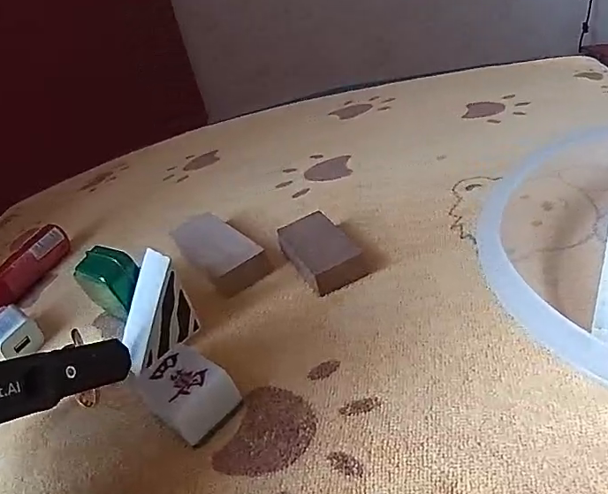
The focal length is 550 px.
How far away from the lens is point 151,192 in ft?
1.612

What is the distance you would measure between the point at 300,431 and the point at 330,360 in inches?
1.50

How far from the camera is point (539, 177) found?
0.247 metres

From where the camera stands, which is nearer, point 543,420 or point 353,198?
point 543,420

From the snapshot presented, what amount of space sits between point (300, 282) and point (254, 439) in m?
0.101

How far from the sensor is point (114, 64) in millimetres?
1282

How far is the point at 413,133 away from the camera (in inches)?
16.49

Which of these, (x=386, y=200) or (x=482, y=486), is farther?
(x=386, y=200)

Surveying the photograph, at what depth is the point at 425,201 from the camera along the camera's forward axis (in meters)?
0.315

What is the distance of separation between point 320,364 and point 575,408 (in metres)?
0.104

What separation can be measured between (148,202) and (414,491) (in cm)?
37.7

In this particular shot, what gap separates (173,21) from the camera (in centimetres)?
162.4

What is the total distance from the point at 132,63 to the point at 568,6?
4.284 ft

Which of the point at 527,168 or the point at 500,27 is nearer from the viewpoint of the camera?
the point at 527,168

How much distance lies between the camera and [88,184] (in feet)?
2.033

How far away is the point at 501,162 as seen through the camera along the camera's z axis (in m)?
0.338

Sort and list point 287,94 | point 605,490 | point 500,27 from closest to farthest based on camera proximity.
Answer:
point 605,490 < point 500,27 < point 287,94

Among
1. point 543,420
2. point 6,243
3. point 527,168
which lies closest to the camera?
point 543,420

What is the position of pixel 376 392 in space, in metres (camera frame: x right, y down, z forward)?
(0.026, 0.054, 0.197)

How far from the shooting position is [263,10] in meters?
1.653

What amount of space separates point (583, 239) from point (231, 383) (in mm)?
177

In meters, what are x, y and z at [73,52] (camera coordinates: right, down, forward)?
(-0.529, -0.444, 1.094)

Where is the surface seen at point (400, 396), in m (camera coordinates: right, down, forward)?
(0.035, 0.055, 0.192)
